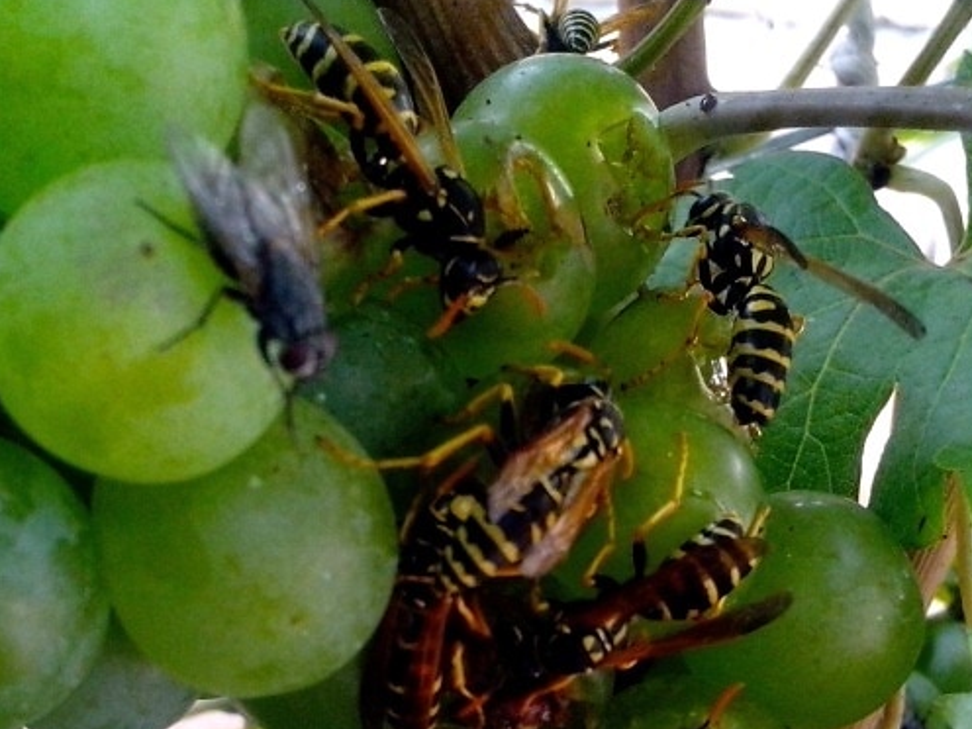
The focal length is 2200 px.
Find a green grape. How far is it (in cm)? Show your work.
Pixel: (120, 332)
Edge pixels: (46, 191), (202, 473)
Apparent span = sqrt((202 - 46)^2 + (473 - 191)^2) = 322 px
Real span ≈ 1.6 cm
Depth = focal length * real span / apparent span = 2200 * 1.6 / 322 = 10.9 cm
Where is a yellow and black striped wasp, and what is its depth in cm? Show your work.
Pixel: (402, 159)
Edge pixels: (308, 2), (485, 304)
Apparent span = sqrt((485 - 308)^2 + (304 - 2)^2) = 350 px
Real span ≈ 2.1 cm
Depth = focal length * real span / apparent span = 2200 * 2.1 / 350 = 13.2 cm
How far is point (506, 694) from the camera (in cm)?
13.2
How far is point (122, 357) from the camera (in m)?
0.110
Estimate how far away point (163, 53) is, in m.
0.123
